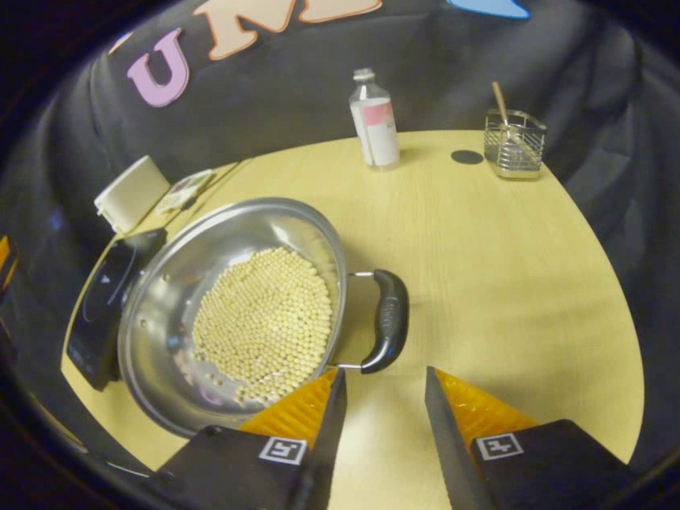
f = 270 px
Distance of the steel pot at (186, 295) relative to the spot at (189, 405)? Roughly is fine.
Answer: Around 152 mm.
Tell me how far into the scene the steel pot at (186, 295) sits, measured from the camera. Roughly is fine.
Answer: Around 283 mm.
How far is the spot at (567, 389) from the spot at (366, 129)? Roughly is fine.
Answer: Around 434 mm.
